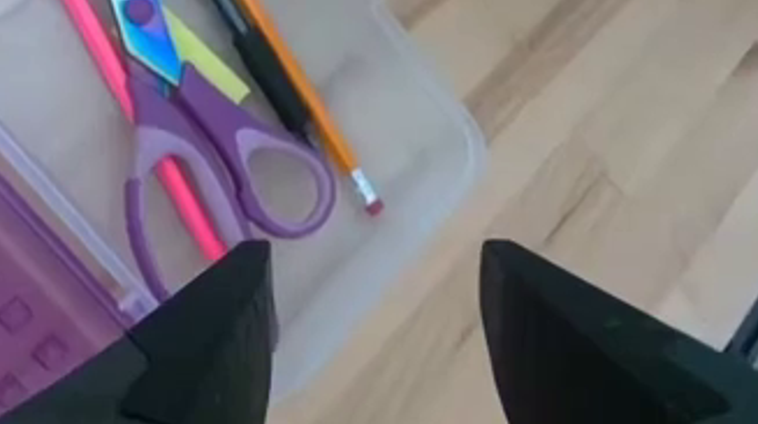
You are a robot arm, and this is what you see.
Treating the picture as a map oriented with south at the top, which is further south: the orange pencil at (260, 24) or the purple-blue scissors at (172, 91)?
the orange pencil
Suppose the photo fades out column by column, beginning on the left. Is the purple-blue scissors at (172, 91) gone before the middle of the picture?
yes
